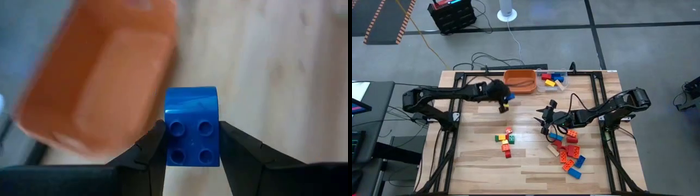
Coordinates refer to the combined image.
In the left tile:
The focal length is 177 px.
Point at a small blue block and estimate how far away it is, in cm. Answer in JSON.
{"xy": [191, 133], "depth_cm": 9.9}
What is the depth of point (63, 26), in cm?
22.6
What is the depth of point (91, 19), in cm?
25.5
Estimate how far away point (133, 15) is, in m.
0.26
